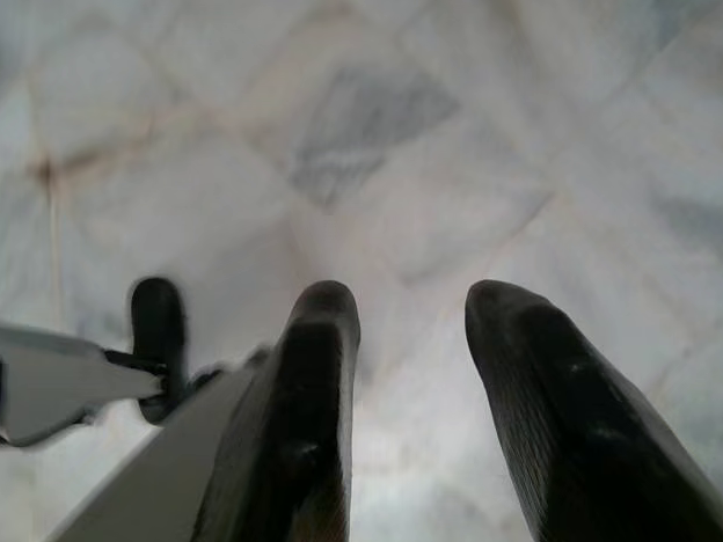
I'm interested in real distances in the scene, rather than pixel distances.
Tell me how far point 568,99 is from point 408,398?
1.583 feet

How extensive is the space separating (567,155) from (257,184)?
0.440 m

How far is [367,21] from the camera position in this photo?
670 mm

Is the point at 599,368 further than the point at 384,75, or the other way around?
the point at 384,75

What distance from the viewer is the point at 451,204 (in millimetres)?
657

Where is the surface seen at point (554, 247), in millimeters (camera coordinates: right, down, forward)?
(271, -33, 652)

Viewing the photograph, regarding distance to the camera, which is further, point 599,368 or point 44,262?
point 44,262

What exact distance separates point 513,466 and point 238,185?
24.90 inches

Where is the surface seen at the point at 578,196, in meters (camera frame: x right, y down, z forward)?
(0.307, -0.106, 0.655)

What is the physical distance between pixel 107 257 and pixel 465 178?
0.517 meters

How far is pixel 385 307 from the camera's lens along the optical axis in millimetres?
652

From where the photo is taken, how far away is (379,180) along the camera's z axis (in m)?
0.660

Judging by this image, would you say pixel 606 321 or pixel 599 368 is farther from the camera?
pixel 606 321

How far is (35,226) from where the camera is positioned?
2.168ft

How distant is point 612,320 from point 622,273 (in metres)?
0.067

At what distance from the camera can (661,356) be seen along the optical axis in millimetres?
645

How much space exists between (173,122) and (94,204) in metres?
0.162

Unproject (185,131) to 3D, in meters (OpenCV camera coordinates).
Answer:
(-0.250, -0.199, 0.663)

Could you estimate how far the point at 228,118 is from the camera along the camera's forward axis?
2.177 ft

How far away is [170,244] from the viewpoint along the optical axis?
656 millimetres

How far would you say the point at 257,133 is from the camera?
0.663 metres
